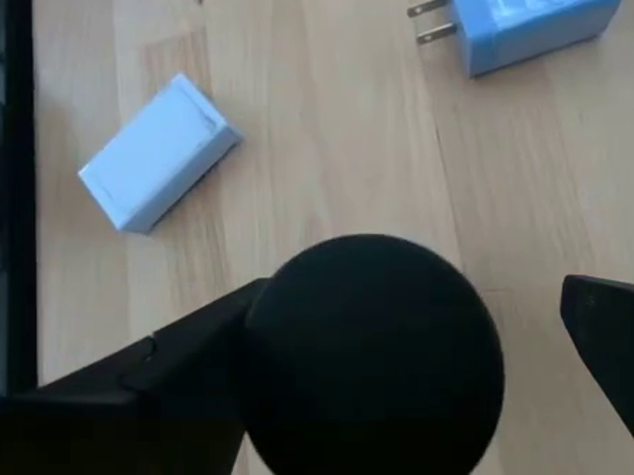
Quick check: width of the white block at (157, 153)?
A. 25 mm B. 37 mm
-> B. 37 mm
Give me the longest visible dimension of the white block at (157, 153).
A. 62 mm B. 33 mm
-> A. 62 mm
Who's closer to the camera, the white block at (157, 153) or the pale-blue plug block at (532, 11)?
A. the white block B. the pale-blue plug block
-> B. the pale-blue plug block
